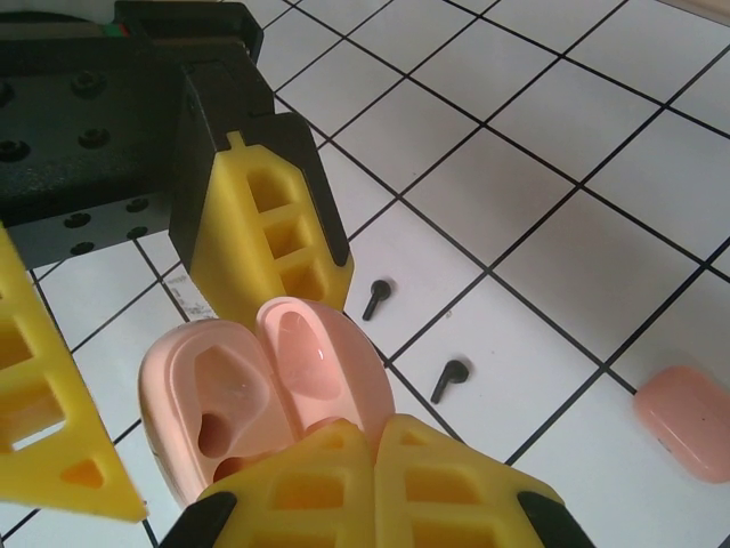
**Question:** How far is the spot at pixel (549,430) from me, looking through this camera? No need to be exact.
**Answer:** 279mm

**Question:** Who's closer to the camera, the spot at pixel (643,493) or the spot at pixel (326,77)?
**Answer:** The spot at pixel (643,493)

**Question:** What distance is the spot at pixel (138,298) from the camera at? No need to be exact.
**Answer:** 398mm

